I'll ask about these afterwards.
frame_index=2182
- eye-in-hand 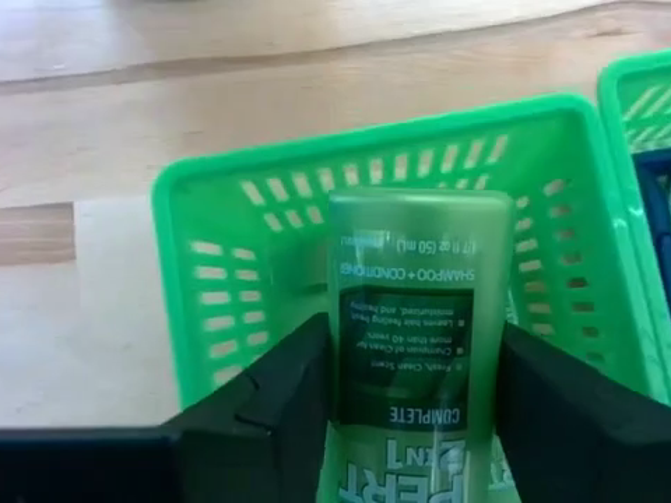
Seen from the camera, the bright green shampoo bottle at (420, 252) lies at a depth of 77 mm.
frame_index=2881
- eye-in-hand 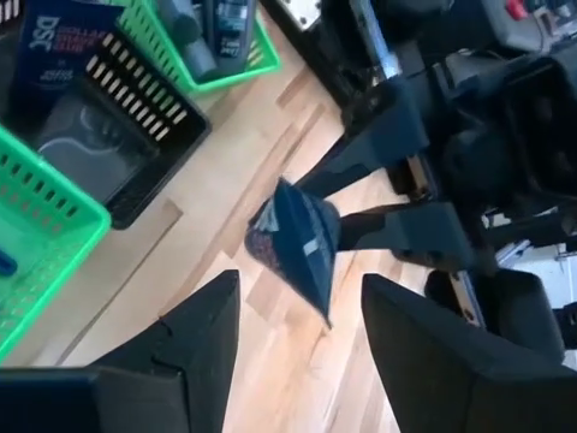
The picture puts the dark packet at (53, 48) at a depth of 200 mm.
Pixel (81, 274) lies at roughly 244 mm from the camera.
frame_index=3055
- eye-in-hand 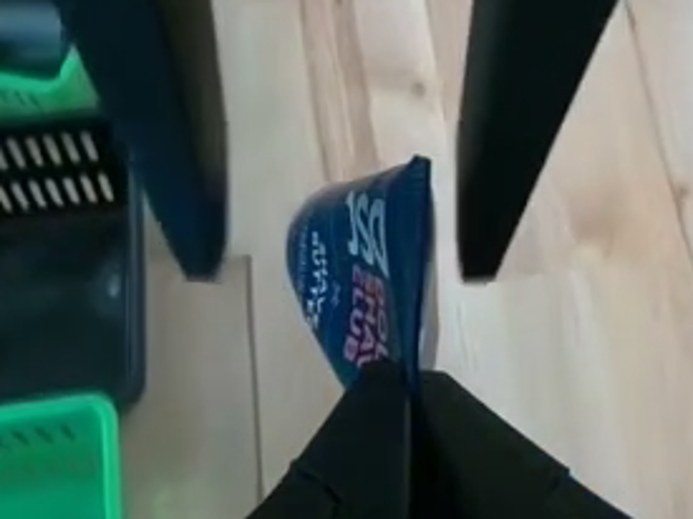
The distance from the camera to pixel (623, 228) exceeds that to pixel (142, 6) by 252 mm.
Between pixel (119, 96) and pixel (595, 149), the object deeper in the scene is pixel (595, 149).
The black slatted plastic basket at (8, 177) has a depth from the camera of 313 mm.
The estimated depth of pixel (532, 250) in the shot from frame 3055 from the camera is 330 mm.
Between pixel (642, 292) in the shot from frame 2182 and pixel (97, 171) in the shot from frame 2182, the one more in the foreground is pixel (642, 292) in the shot from frame 2182.
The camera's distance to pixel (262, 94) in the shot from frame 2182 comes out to 177 mm.
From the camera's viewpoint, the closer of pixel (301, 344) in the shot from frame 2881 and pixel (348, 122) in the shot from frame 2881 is pixel (348, 122) in the shot from frame 2881.
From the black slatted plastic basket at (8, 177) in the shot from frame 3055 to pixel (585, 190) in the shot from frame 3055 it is 233 mm.
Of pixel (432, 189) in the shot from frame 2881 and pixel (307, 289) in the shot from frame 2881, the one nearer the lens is pixel (307, 289) in the shot from frame 2881.
